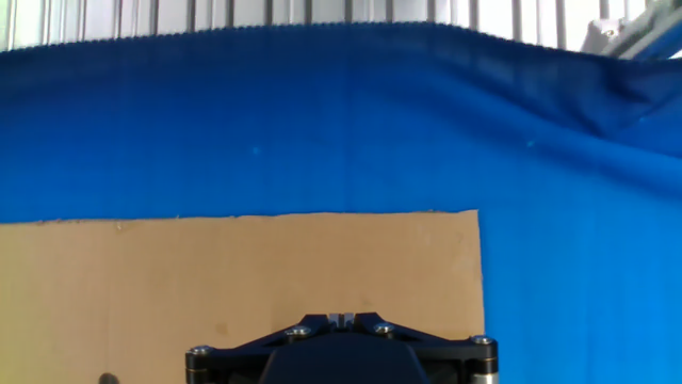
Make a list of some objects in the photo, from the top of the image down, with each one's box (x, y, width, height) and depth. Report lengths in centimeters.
1. blue cloth: [0, 25, 682, 359], 43.6 cm
2. brown cardboard sheet: [0, 211, 484, 173], 46.0 cm

